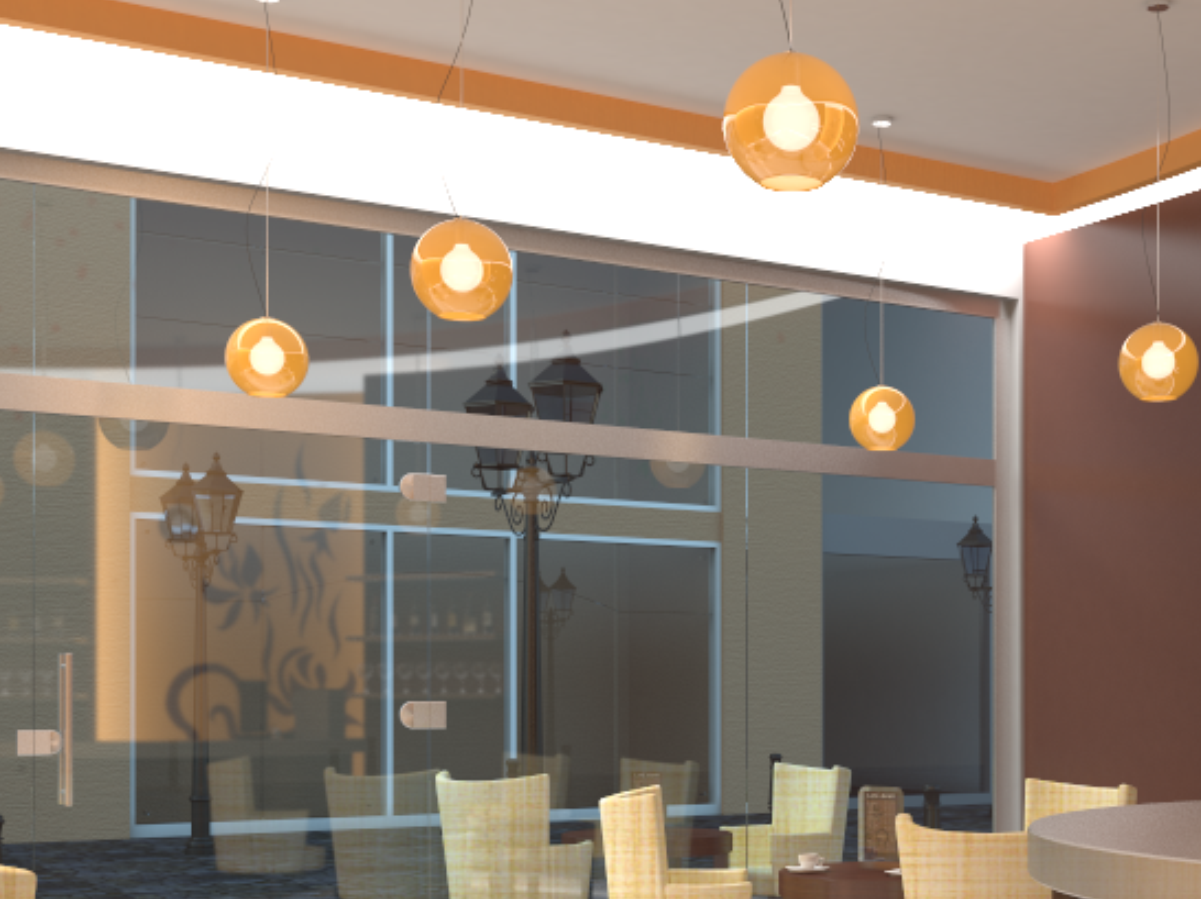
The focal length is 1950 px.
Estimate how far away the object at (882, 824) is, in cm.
787.0
